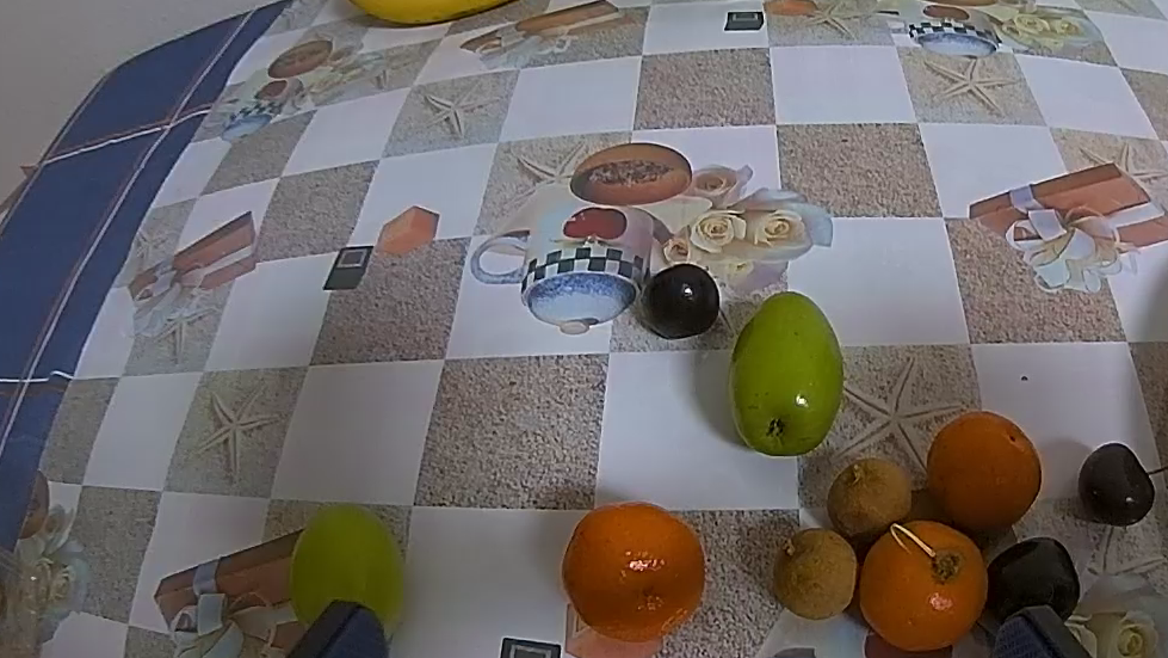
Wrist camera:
Prompt: Reading the photo right to left like a line of Arabic text, do you come to the large green fruit seen at (786, 362) before or after the photo's centre?
A: before
B: after
Response: A: before

Prompt: If a printer prints this photo starting from its bottom edge, which of the orange seen at (634, 561) or the dark cherry seen at (680, 302) gets printed first?
A: the dark cherry
B: the orange
Response: B: the orange

